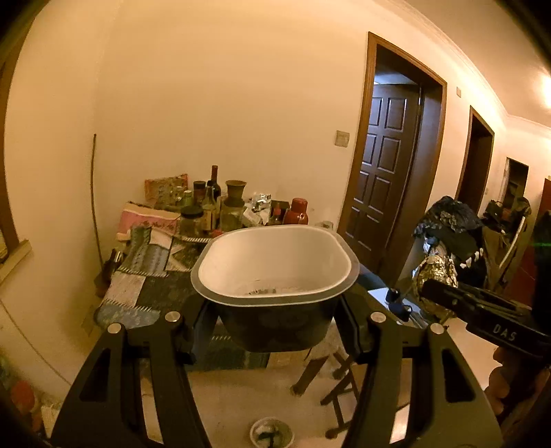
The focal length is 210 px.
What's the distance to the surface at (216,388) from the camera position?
Approximately 81.6 cm.

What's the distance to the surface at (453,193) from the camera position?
The surface at (453,193) sits about 145.6 cm away.

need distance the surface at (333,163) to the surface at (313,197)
Around 22.7 cm, point to point.

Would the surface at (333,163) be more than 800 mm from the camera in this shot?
yes

